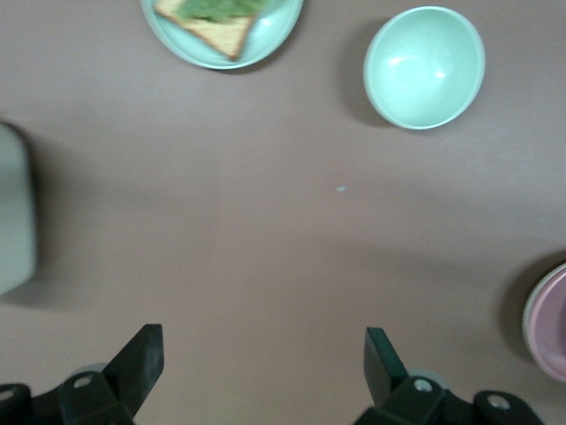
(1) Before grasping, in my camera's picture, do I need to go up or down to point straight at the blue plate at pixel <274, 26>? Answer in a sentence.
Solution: Shift up.
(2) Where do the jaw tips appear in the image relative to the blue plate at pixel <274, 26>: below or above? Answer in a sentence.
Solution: The jaw tips appear below the blue plate at pixel <274, 26> in the image.
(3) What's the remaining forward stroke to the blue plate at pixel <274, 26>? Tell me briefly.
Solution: 29.3 cm along the approach axis.
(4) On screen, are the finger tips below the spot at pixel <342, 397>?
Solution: No.
